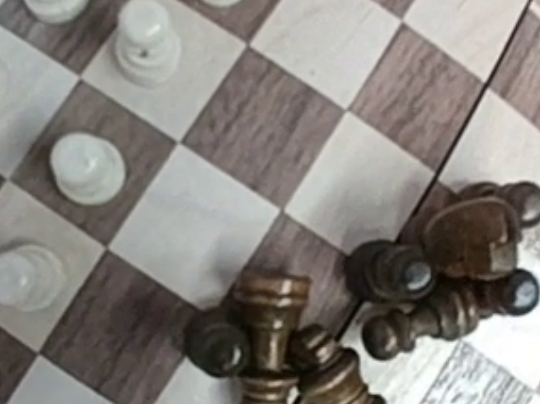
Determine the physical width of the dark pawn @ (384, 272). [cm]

roughly 1.3 cm

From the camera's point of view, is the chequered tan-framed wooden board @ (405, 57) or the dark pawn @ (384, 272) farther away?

the chequered tan-framed wooden board

